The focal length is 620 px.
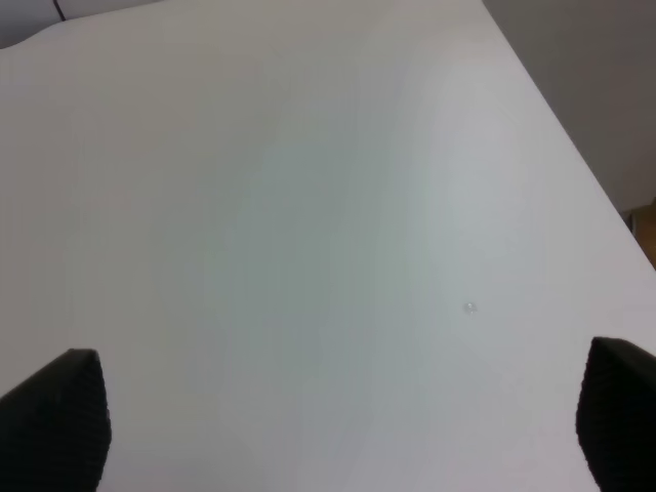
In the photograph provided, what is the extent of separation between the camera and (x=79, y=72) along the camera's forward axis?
584 millimetres

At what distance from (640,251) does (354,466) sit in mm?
243

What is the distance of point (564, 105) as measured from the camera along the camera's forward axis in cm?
87.6

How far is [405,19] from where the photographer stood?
0.605 metres

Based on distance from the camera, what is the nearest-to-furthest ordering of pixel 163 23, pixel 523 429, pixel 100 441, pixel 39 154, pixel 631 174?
pixel 100 441, pixel 523 429, pixel 39 154, pixel 163 23, pixel 631 174

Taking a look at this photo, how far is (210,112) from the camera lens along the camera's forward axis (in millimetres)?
538

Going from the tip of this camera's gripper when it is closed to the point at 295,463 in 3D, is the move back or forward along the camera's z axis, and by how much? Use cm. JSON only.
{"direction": "forward", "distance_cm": 22.7}

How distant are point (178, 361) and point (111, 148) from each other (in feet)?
0.712

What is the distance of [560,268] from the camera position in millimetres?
417

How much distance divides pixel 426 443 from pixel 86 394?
0.898 feet

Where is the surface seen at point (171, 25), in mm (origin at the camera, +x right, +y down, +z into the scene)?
(-154, -225, 623)

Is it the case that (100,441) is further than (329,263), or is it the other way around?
(329,263)

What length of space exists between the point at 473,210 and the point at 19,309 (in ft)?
1.061

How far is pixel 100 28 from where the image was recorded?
627 millimetres

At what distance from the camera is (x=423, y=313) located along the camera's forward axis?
0.401 meters

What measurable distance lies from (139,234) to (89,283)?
0.051 metres

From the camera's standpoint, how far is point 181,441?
14.14 inches

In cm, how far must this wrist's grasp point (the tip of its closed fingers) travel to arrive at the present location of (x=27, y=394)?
5.6

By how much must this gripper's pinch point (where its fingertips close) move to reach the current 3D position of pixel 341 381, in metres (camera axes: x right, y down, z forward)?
(0.005, 0.049, 0.256)

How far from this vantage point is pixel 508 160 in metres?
0.482

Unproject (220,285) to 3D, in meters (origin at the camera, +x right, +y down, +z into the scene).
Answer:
(-0.072, 0.024, 0.424)

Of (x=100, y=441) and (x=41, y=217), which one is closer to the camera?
(x=100, y=441)

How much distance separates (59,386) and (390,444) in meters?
0.278

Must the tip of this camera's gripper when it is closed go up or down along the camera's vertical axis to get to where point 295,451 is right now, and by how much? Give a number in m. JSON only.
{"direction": "down", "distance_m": 0.083}

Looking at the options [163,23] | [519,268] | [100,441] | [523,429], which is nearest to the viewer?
[100,441]

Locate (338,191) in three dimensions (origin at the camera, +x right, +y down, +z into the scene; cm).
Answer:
(1.0, -4.5, 47.2)

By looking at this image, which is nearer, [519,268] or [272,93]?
[519,268]
